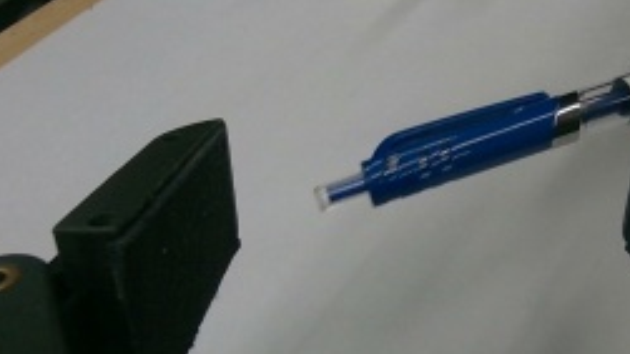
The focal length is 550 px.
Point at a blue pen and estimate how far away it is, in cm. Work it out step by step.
Position in the image: (493, 134)
Edge pixels: (507, 102), (524, 154)
Size in the image = √((524 − 507)² + (154 − 102)²) = 55 px
Actual size ≈ 1.2 cm
Distance = focal length × actual size / size in the image = 550 × 1.2 / 55 = 12.0 cm
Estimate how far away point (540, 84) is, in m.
0.233
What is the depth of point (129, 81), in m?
0.296
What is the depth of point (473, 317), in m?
0.170
